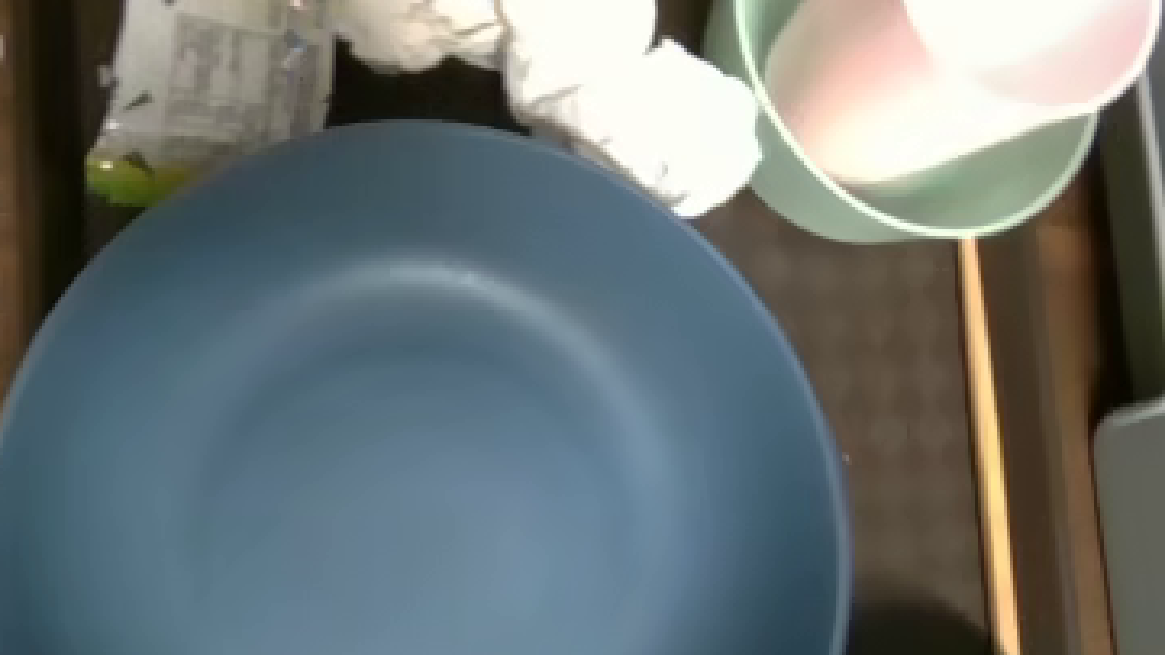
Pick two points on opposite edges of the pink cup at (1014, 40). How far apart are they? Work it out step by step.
Real span ≈ 9.1 cm
Endpoints: (776, 40), (1153, 40)
Span in the image = 1153 - 776 = 377 px
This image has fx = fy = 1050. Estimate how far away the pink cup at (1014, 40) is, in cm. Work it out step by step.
Depth = focal length * real span / span in the image = 1050 * 9.1 / 377 = 25.3 cm
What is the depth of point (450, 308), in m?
0.30
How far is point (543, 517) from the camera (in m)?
0.30
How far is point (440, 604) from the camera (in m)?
0.29
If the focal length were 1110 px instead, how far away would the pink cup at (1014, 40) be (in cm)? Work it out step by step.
Depth = focal length * real span / span in the image = 1110 * 9.1 / 377 = 26.8 cm
